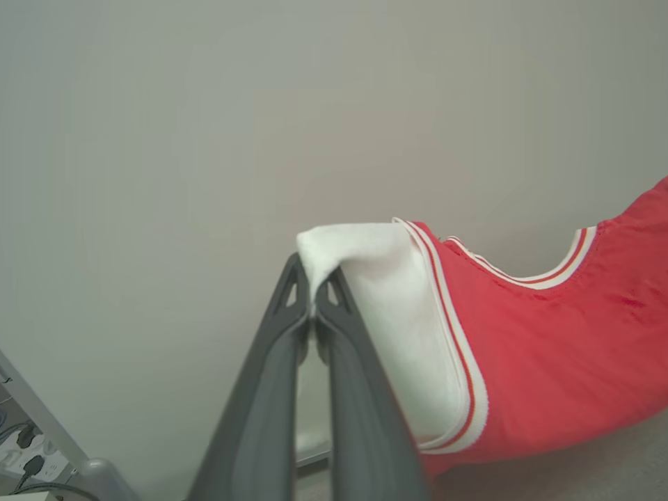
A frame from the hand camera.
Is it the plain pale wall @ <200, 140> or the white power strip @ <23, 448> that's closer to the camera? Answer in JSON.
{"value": "plain pale wall"}

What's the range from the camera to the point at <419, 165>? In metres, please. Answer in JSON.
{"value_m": 0.391}

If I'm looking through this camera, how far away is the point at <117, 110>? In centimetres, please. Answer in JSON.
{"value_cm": 27.3}

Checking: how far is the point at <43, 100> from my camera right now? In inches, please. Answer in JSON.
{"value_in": 9.9}

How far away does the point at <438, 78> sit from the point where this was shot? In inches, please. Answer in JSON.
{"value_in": 13.8}

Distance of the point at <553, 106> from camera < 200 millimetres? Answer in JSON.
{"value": false}

